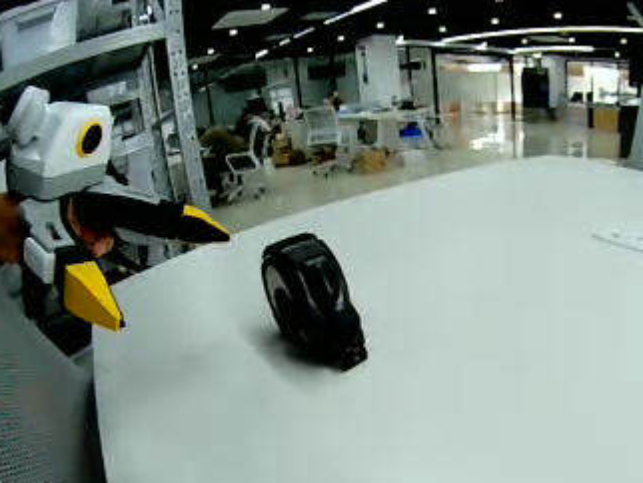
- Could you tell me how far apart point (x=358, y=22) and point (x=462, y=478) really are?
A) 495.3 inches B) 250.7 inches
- B) 250.7 inches
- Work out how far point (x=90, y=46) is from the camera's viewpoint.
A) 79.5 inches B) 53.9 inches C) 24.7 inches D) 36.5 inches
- D) 36.5 inches
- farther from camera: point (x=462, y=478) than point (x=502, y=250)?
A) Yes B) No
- B) No
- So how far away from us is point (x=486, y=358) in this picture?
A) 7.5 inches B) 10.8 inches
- B) 10.8 inches
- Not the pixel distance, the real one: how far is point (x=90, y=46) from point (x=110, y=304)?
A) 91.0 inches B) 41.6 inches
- B) 41.6 inches
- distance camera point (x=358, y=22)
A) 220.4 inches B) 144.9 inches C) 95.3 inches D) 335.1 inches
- A) 220.4 inches
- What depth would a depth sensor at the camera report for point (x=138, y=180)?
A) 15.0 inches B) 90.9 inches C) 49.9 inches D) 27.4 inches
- C) 49.9 inches
